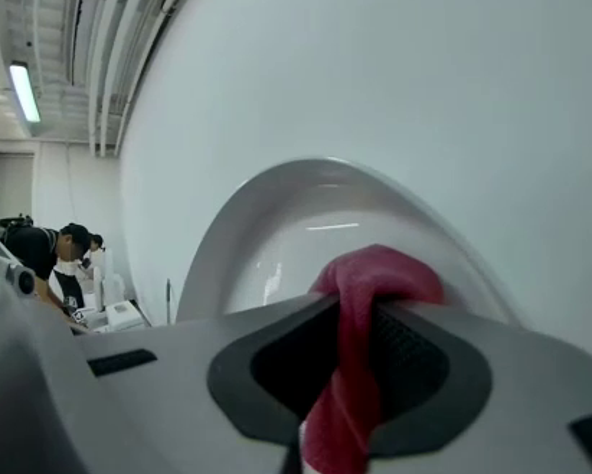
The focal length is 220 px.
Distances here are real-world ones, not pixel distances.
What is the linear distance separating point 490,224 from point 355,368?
0.117m

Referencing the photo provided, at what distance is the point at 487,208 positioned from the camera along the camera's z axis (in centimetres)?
10.3

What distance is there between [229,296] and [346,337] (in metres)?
0.192

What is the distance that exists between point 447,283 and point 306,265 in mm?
114

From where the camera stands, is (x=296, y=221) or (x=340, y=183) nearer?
(x=340, y=183)

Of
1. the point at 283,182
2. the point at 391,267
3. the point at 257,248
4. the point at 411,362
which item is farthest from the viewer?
the point at 257,248

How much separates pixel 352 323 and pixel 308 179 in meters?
0.110

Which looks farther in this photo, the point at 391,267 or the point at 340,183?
the point at 340,183

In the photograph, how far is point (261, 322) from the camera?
0.084 m

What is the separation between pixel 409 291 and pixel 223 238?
20.0cm

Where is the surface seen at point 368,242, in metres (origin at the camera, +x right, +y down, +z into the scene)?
(0.051, 0.005, 0.152)

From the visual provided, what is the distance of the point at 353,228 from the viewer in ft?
0.525

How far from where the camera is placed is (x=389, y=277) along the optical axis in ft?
0.328

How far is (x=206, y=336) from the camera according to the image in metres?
0.070

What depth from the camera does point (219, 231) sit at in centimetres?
23.9

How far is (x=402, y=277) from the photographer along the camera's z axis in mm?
99

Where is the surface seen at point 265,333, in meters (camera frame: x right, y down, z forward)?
(-0.011, 0.032, 0.075)

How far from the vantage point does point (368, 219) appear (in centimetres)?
15.1

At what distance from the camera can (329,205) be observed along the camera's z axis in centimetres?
17.3

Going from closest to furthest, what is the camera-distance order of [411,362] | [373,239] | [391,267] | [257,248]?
[411,362], [391,267], [373,239], [257,248]

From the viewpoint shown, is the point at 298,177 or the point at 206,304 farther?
the point at 206,304

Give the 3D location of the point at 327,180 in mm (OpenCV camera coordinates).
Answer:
(23, -42, 161)

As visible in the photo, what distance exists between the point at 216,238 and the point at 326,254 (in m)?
0.128
